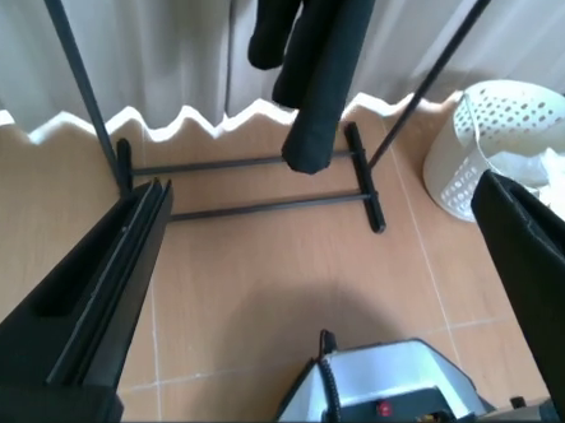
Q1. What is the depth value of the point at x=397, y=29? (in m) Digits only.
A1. 1.287

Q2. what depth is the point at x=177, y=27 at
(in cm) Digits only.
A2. 107.4

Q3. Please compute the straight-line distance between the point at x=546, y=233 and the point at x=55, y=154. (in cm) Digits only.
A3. 142.7

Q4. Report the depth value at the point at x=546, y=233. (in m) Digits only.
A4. 0.173

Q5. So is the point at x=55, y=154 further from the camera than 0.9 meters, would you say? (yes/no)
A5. yes

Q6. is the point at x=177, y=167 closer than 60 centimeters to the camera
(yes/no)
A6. no

